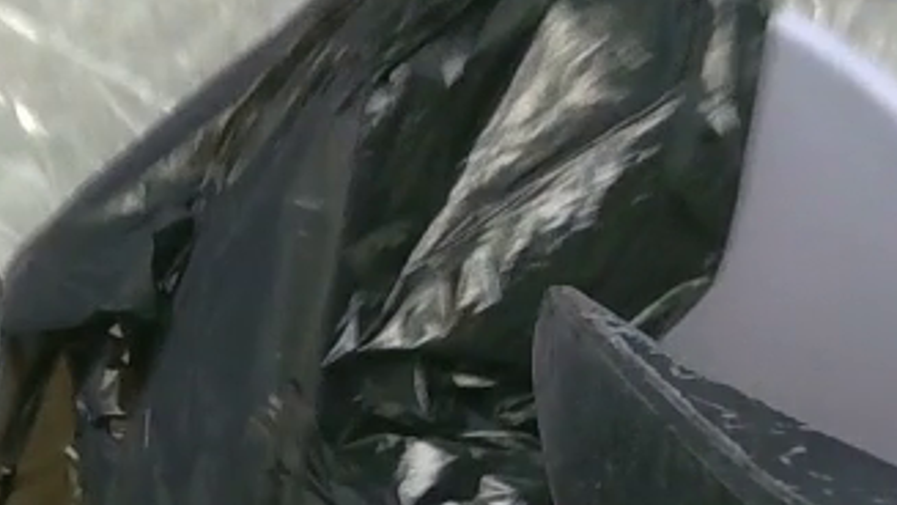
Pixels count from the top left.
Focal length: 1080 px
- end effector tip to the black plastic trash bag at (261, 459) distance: 58 mm
